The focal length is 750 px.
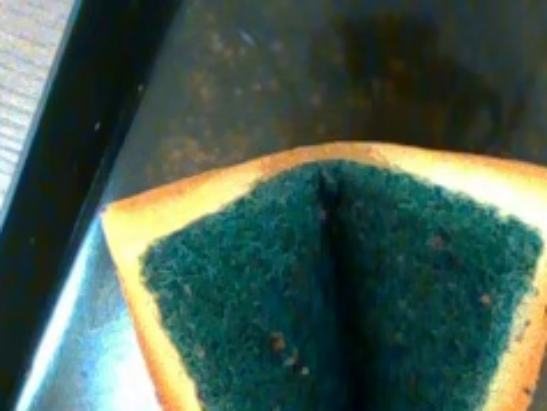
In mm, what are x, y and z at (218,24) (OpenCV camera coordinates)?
(-12, -42, 179)

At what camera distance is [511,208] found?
0.286 feet

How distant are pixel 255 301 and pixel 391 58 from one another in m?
0.107

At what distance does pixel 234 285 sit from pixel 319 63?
10.4cm

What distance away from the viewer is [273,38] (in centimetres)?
17.8

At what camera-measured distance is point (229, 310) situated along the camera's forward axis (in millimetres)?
83

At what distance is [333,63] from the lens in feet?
0.582

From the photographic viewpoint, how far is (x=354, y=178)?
0.301ft

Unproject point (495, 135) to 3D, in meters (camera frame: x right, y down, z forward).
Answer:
(0.053, -0.017, 0.175)

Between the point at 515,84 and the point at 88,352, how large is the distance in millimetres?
126

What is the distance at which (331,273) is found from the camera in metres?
0.088

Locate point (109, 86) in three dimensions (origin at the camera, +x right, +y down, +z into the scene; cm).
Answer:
(-3.7, -2.7, 18.0)

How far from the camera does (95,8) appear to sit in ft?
0.536

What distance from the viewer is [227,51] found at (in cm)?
18.0

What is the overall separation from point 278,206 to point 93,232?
0.368 feet

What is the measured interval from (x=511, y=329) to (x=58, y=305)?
0.462 ft

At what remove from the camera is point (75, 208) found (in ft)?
0.620
